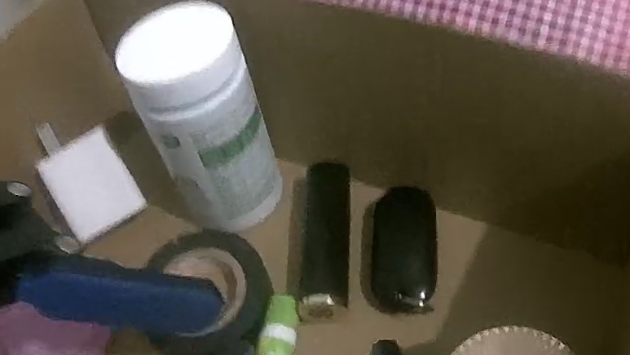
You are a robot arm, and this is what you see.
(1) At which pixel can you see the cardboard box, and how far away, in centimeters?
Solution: 482,111, 23.3 cm
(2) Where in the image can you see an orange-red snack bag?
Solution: Not in the image.
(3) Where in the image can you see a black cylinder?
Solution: 323,237
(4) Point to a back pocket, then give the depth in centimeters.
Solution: Not in this picture.
